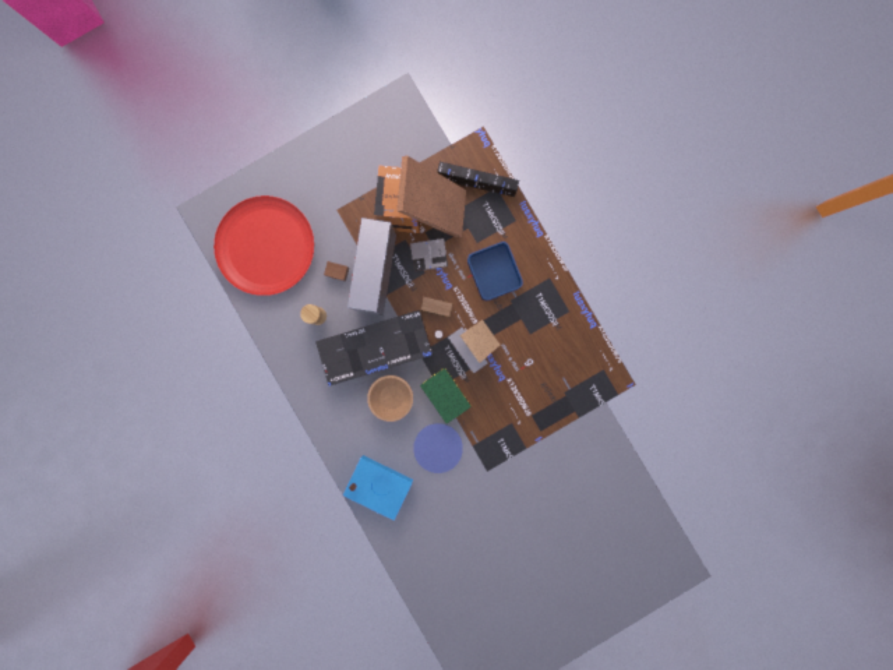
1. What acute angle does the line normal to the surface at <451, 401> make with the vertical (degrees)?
0°
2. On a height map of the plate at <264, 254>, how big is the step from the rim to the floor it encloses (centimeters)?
1.5 cm
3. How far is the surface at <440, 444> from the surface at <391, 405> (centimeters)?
12.3 cm
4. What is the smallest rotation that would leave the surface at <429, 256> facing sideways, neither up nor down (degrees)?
80°
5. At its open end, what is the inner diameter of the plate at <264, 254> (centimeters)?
19.5 cm
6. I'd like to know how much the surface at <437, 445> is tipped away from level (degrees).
0°
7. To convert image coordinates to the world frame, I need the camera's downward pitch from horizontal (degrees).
88°
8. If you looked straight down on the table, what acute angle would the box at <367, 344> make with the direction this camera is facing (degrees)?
75°
